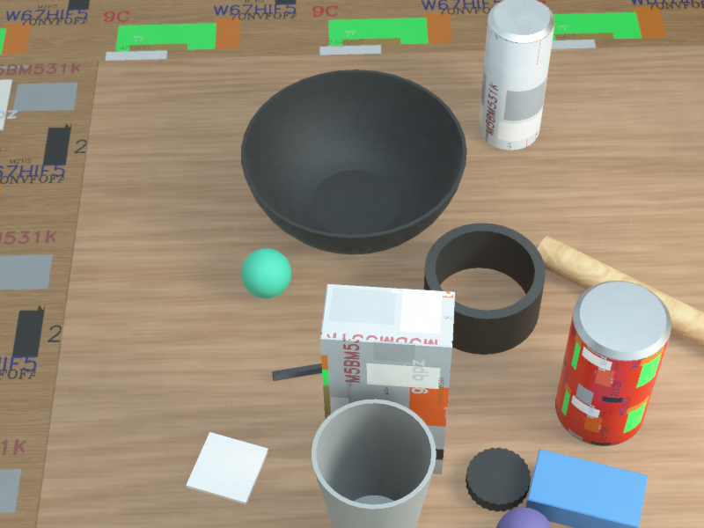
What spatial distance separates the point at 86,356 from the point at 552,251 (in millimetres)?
374

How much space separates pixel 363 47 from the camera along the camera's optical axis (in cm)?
220.3

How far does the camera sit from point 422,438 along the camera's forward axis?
868mm

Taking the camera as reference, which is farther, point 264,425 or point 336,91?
point 336,91

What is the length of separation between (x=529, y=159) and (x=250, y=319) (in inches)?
11.24

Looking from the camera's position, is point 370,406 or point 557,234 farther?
point 557,234

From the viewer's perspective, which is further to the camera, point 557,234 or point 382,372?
point 557,234

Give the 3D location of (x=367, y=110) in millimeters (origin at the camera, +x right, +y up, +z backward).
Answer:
(13, 131, -1136)

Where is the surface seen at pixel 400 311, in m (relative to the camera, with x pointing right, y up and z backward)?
(0.031, -0.030, -0.849)

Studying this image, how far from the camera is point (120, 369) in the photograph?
102.3 centimetres

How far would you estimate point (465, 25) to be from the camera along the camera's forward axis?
7.325 feet

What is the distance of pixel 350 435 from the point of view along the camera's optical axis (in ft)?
2.929

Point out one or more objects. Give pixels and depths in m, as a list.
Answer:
- cap (498,479): 0.949 m

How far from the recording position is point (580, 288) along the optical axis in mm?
1064

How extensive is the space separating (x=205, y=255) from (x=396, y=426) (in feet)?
0.911

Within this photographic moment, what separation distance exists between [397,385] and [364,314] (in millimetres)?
58

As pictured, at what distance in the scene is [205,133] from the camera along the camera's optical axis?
1172 mm

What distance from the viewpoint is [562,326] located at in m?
1.042
